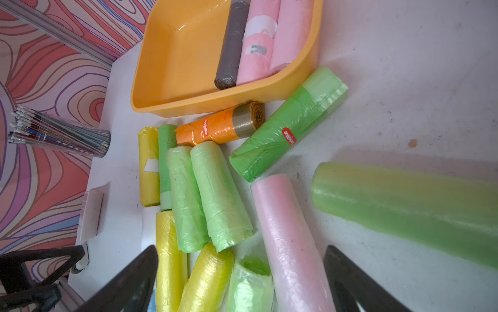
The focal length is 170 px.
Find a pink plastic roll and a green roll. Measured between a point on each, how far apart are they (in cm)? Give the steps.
Pink plastic roll: pixel (296, 264), depth ≈ 16.4 cm
Green roll: pixel (320, 94), depth ≈ 18.2 cm
Difference across the image ≈ 15.8 cm
Depth difference = 18.2 − 16.4 = 1.8 cm
Distance = √(difference across the image² + depth difference²) = √(15.8² + 1.8²) = 15.9 cm
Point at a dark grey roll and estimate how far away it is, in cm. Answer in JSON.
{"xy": [225, 79], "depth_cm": 26.1}
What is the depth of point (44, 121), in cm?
42.9
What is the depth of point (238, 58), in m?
0.261
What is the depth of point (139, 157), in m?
0.345
